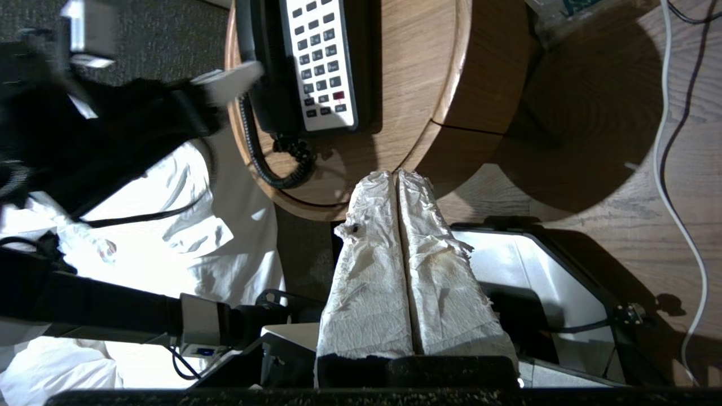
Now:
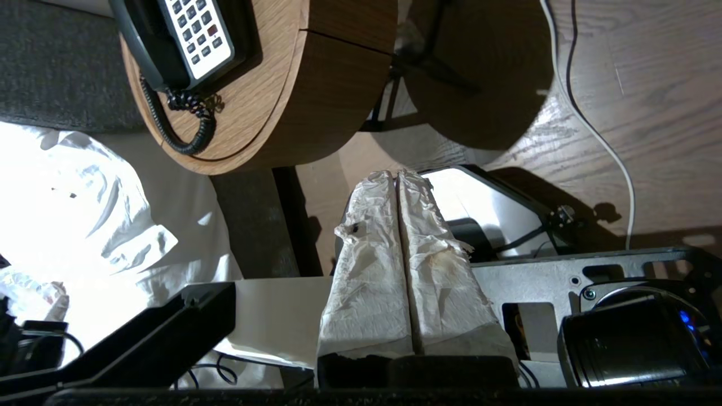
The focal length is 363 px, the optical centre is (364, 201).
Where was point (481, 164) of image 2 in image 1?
[544, 220]
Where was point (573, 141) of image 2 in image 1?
[652, 224]
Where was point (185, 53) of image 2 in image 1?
[301, 103]
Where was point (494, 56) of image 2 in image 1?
[587, 115]
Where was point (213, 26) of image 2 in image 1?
[340, 92]
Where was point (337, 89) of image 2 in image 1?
[447, 170]
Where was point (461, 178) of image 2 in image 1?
[531, 247]
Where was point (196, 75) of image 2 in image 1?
[308, 128]
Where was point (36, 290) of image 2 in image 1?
[92, 243]
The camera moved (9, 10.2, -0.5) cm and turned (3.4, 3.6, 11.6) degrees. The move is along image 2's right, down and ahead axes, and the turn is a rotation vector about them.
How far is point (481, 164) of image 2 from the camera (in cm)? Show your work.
Match in image 1: (544, 220)
Lens distortion: small
Without the rotation = (544, 220) rotated by (-3.4, -3.6, -11.6) degrees = (519, 207)
Parallax in y = 207 - 164 = 43 px
Pixels from centre = 207 - 201 = 6 px
Depth = (focal length × move down - pixels from centre × move ahead) / parallax = (363 × 10.2 - 6 × (-0.5)) / 43 = (3702.6 - (-3)) / 43 = 3705.6 / 43 = 86.2 cm
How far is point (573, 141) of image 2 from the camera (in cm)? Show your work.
Match in image 1: (652, 224)
Lens distortion: small
Without the rotation = (652, 224) rotated by (-3.4, -3.6, -11.6) degrees = (618, 190)
Parallax in y = 190 - 141 = 49 px
Pixels from centre = 190 - 201 = -11 px
Depth = (focal length × move down - pixels from centre × move ahead) / parallax = (363 × 10.2 - (-11) × (-0.5)) / 49 = (3702.6 - 5.5) / 49 = 3697.1 / 49 = 75.5 cm
